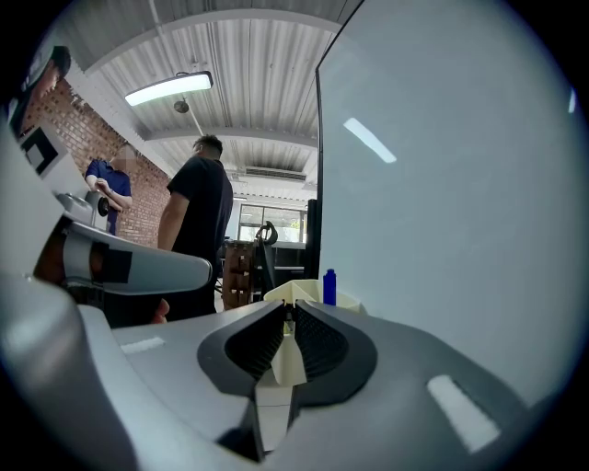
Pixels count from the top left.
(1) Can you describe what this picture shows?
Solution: A wide-angle view from a gripper shows its dark jaws in front of a pale container and a blue object, with a large whiteboard-like panel on the right and people standing in a room with a brick wall.
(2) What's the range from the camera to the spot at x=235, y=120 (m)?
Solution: By my estimate, the spot at x=235, y=120 is 1.70 m from the camera.
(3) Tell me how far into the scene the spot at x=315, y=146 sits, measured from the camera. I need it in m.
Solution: From the viewpoint of this photo, the spot at x=315, y=146 is 2.11 m away.
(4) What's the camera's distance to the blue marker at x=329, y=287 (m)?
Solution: Measured from the camera, the blue marker at x=329, y=287 is 0.13 m away.
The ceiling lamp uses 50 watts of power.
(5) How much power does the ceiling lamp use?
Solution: The ceiling lamp uses 50 watts.
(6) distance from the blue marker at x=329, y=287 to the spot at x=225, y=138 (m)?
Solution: The estimated distance from the spot at x=225, y=138 to the blue marker at x=329, y=287 is 2.61 m.
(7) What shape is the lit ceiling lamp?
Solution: A long rectangle
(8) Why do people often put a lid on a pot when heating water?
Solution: A lid keeps the heat in, so the water boils faster.
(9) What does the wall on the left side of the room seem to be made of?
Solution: It seems to be made of brick.
